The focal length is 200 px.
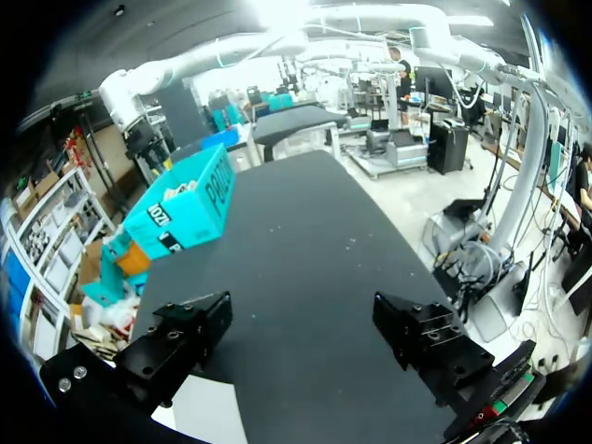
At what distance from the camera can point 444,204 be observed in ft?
4.558

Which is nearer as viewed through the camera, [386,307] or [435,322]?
[435,322]

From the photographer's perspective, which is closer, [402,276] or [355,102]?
[402,276]

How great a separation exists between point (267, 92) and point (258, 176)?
4.711 meters

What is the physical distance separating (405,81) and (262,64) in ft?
12.348

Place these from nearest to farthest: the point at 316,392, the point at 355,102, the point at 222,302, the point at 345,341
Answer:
1. the point at 222,302
2. the point at 316,392
3. the point at 345,341
4. the point at 355,102

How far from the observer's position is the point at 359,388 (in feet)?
0.613

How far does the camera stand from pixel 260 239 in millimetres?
461

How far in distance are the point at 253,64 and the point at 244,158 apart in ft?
13.558

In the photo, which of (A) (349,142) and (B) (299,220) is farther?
(A) (349,142)

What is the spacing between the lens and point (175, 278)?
0.424 m

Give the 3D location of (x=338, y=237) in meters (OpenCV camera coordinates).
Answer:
(0.090, 0.034, 0.412)

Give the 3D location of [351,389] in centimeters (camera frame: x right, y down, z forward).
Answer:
(7.4, 22.7, 18.8)

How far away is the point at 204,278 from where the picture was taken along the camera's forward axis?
408 millimetres

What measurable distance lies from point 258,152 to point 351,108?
93.41 inches

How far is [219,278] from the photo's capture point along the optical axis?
0.399m

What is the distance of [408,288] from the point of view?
283mm

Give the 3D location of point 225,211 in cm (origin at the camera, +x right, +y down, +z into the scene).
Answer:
(-21.3, -3.2, 57.1)

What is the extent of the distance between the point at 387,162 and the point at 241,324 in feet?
7.064

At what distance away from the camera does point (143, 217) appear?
1.351ft

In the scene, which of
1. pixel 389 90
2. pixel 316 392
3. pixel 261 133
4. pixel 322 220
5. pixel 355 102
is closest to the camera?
pixel 316 392

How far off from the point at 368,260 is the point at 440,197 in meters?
1.655

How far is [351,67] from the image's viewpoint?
1414 mm
